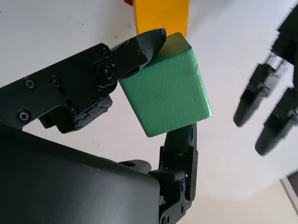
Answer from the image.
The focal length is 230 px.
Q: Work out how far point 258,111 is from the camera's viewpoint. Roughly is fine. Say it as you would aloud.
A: four hundred seventy-one millimetres
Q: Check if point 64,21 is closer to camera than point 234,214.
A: yes
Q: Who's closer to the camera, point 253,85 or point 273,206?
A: point 253,85
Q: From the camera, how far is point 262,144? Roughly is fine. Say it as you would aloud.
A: two hundred eighty-one millimetres
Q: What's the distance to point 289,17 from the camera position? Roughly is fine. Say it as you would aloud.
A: two hundred fifty-one millimetres
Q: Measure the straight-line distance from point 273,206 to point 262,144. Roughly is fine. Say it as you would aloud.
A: seven hundred seventy-four millimetres
